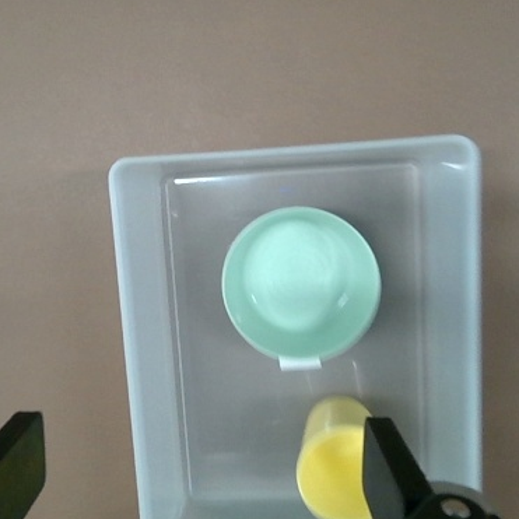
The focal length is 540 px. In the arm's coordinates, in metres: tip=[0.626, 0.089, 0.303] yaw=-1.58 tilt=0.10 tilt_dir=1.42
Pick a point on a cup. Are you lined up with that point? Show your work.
Cup: pixel (329, 460)
Going straight down, the gripper lands at: (263, 288)
Gap right in the image ≈ 0.052 m
Gap up in the image ≈ -0.120 m
Image right, in the arm's axes = (cos(yaw), sin(yaw)) = (cos(-1.58), sin(-1.58)) = (-0.009, -1.000)
Image up, in the arm's axes = (-sin(yaw), cos(yaw)) = (1.000, -0.009)
Move = gap right × image right + gap up × image up = 0.052 × (-0.009, -1.000) + (-0.120) × (1.000, -0.009) = (-0.120, -0.051) m
New position = tip + move = (0.626, 0.089) + (-0.120, -0.051) = (0.506, 0.038) m
Distance to move = √((-0.120)² + (-0.051)²) = 0.130 m
Lined up (within 0.02 m)? 0.130 ≥ 0.02, so no
